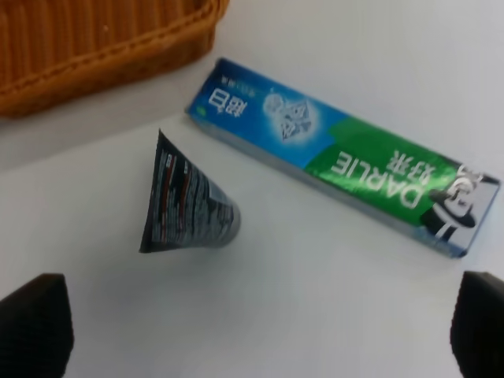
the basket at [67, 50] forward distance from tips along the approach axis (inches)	15.2
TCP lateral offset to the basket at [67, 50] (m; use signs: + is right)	-0.170
